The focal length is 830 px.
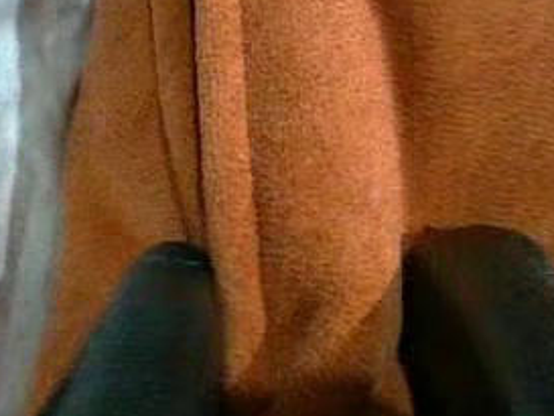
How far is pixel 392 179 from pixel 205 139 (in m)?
0.02

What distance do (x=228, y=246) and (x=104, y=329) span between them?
17 millimetres

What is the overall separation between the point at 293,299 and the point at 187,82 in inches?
1.18

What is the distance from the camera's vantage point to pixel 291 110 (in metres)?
0.09

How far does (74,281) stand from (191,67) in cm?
3.2

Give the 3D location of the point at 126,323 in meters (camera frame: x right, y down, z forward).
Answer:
(-0.014, 0.011, 0.075)

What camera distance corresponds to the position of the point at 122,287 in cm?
8.2

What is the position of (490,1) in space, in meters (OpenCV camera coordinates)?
(0.026, -0.025, 0.100)

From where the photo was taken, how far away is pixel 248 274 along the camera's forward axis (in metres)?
0.09

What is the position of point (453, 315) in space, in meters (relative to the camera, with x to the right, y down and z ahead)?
(0.017, 0.010, 0.079)

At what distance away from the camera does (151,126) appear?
103 millimetres

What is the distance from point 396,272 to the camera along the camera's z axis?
0.285ft

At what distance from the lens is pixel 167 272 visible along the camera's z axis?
8.5cm

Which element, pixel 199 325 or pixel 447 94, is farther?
pixel 447 94

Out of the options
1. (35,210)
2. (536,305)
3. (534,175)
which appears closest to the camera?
(536,305)

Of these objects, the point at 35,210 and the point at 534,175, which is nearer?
the point at 534,175

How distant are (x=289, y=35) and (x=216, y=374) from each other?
39 mm

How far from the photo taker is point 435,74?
0.10m

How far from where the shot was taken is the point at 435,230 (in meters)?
0.09

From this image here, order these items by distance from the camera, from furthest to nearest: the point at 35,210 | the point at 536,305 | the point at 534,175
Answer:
the point at 35,210
the point at 534,175
the point at 536,305

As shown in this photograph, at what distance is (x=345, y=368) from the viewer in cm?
8.3

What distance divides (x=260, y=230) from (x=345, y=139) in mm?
14
